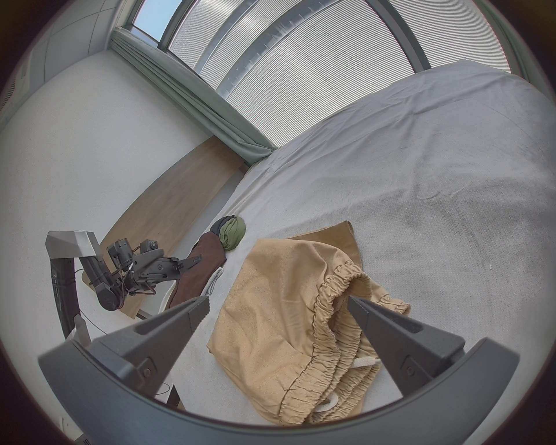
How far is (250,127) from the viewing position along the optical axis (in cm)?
111.6

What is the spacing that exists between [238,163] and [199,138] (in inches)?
16.78

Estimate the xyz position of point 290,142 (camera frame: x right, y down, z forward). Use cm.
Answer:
(9.9, -59.8, 103.2)

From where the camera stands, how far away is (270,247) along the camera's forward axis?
0.801ft

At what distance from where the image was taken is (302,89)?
2.758ft

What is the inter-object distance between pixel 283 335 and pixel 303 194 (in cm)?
31.2

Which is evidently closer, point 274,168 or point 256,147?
point 274,168

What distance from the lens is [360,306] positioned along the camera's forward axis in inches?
2.92

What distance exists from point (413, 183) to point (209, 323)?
19.11 inches

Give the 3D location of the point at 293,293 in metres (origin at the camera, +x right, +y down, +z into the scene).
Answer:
(0.019, 0.083, 0.168)

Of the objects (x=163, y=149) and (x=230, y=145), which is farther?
(x=230, y=145)

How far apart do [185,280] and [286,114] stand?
4.098 feet

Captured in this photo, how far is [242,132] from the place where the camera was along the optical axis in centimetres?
114.4

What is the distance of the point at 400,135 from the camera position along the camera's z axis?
25.4cm

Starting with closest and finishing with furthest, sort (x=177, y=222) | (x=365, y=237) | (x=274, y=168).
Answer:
1. (x=365, y=237)
2. (x=274, y=168)
3. (x=177, y=222)

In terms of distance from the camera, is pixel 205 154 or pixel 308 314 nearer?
pixel 308 314

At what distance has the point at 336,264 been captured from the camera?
142 millimetres

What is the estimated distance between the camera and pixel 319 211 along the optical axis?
0.292 meters

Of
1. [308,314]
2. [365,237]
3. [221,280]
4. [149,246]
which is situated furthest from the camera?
[221,280]

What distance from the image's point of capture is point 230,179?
1244 millimetres

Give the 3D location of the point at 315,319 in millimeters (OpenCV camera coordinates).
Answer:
(35, 88, 121)

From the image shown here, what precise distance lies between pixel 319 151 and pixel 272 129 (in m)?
0.844

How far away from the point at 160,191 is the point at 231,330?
1030 mm
